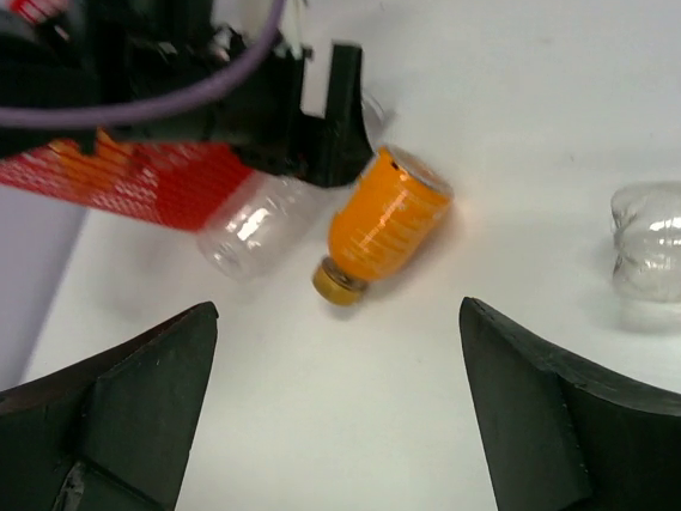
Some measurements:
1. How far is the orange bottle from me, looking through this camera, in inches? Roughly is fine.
12 inches.
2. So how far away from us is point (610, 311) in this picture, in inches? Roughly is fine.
11 inches.
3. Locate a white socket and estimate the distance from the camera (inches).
White socket not visible.
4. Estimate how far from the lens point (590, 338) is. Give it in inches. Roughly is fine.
11 inches.
